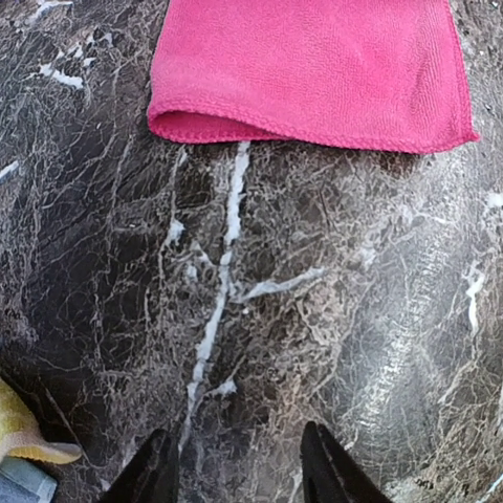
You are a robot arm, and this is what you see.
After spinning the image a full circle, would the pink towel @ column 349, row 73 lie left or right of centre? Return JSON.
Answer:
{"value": "right"}
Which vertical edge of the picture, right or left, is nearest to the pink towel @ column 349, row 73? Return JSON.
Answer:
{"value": "right"}
